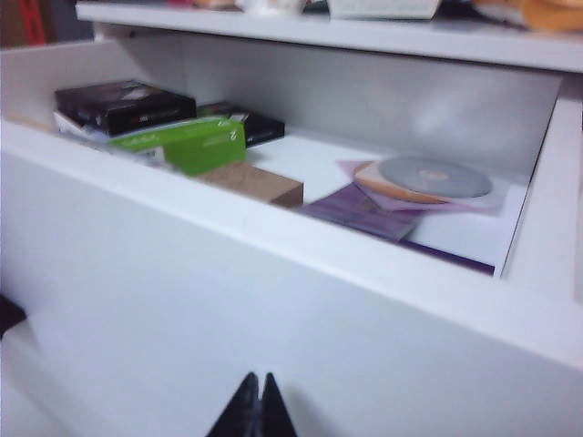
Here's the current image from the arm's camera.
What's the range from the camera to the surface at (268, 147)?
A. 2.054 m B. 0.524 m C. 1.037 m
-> B
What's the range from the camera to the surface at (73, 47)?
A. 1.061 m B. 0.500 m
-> B
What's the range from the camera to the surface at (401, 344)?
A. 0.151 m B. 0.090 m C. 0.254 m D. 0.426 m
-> B
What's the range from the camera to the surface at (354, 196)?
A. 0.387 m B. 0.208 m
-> A
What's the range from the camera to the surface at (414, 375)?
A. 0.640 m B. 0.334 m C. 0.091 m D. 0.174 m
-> C
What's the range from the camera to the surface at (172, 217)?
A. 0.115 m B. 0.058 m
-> A
